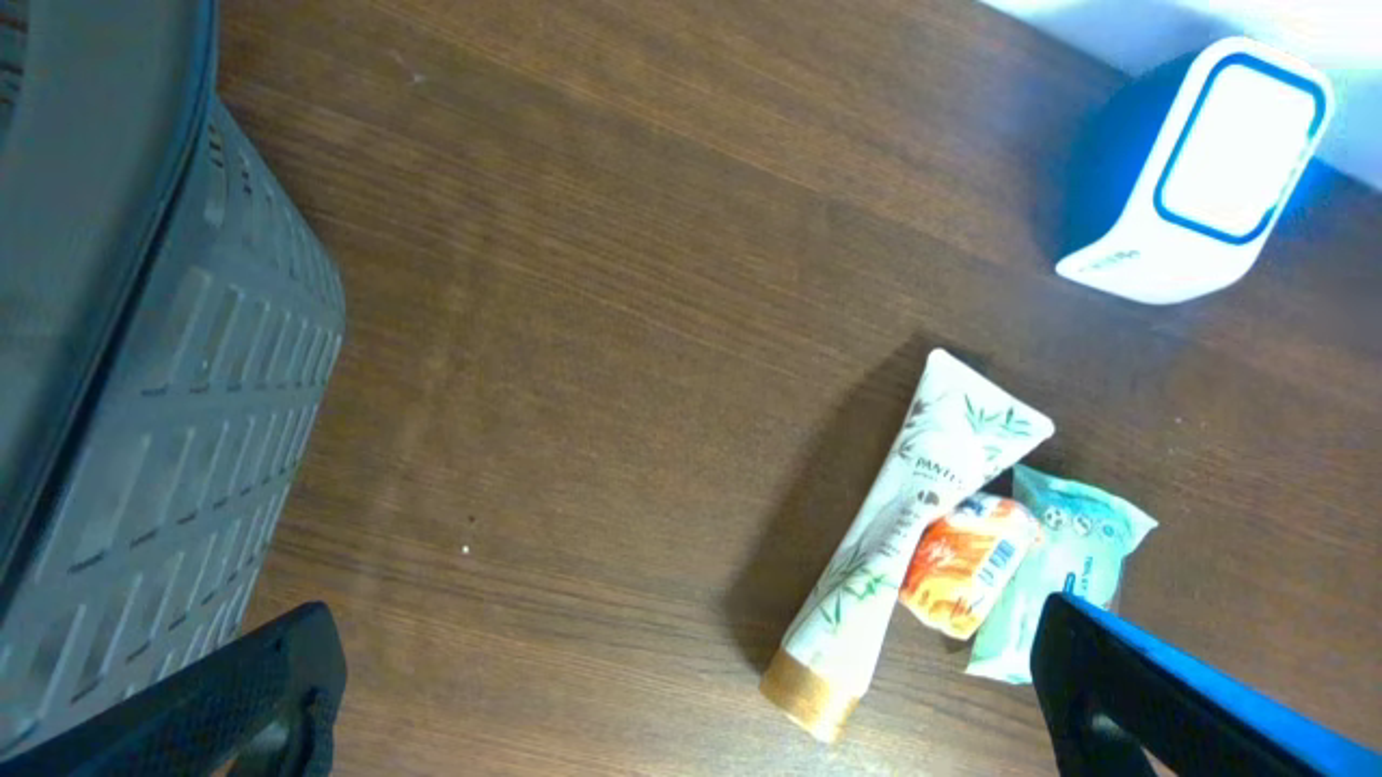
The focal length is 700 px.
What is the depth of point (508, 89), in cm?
36.7
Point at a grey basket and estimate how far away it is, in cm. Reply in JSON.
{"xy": [169, 484], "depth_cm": 16.6}
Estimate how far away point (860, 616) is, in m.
0.36
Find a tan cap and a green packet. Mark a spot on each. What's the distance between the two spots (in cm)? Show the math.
Tan cap: at (817, 704), depth ~ 35.1 cm
Green packet: at (1095, 527), depth ~ 38.1 cm
Offset in the image plane ~ 17.9 cm
Depth offset = 38.1 - 35.1 = 3.0 cm
Straight-line distance = sqrt(offset in the image plane**2 + depth offset**2) = sqrt(17.9**2 + 3.0**2) = 18.1 cm
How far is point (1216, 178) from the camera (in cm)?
36.7
